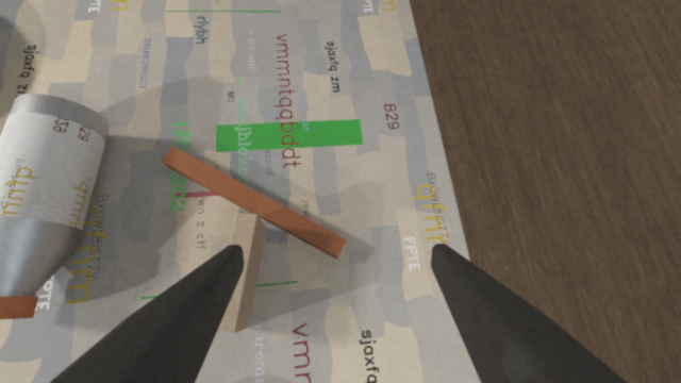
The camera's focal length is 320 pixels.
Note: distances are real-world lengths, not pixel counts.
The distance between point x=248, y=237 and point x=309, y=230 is 52mm.
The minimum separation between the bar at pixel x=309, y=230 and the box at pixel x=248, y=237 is 5mm.
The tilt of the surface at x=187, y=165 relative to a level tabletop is 0 deg.
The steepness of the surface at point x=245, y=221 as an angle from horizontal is 0 deg.
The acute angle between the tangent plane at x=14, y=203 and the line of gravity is 72 deg.
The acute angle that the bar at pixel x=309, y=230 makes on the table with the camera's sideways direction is 28 deg.
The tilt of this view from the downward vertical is 20 deg.
